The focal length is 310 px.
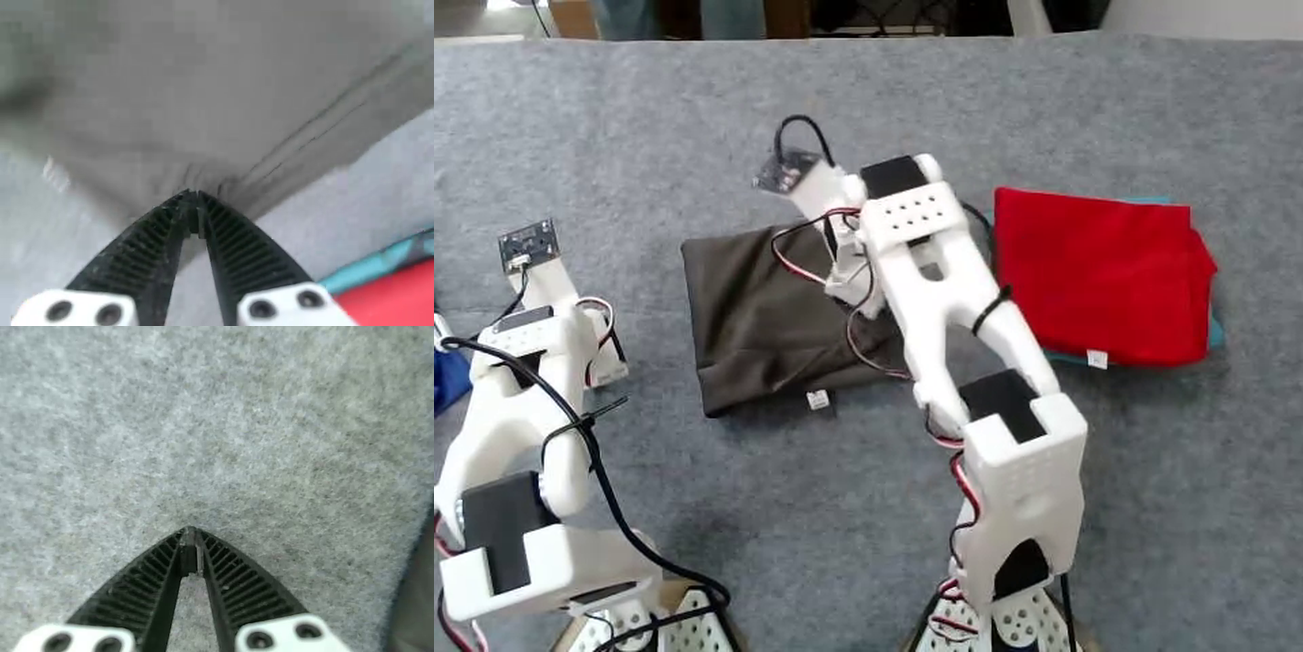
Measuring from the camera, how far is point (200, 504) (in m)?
0.118

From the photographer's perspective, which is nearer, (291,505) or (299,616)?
(299,616)

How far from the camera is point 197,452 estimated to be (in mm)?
113

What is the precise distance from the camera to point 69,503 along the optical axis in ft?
0.385

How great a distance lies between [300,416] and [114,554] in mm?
88

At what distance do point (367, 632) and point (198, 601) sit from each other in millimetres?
73

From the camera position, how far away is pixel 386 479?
11.7cm

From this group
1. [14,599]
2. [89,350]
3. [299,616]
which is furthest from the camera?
[14,599]

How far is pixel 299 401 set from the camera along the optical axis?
11.0cm

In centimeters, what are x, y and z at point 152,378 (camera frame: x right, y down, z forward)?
(-2.0, -3.7, 10.8)

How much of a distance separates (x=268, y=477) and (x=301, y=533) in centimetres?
2.6

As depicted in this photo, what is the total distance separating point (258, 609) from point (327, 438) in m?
0.066

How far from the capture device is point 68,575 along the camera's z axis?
0.124 m

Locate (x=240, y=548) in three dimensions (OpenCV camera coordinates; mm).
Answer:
(12, 25, 122)

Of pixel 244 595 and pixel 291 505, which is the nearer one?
pixel 244 595

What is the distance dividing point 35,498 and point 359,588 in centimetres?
13.3

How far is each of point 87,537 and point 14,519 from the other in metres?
0.028

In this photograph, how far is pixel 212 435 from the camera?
0.112 metres

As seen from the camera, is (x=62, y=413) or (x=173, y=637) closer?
(x=62, y=413)

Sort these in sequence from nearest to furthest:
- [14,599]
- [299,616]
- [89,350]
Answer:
[299,616] < [89,350] < [14,599]

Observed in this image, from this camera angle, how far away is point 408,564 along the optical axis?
0.125 m

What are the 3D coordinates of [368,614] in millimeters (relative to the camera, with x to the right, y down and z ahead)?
(66, 54, 130)

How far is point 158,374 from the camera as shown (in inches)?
4.23
